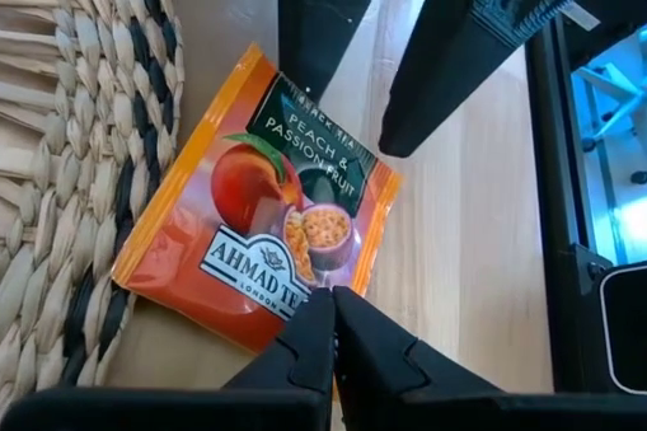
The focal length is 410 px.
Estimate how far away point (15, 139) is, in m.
0.09
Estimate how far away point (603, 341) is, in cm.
13.9
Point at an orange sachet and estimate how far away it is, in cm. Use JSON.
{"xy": [257, 230], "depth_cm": 10.0}
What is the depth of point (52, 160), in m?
0.09
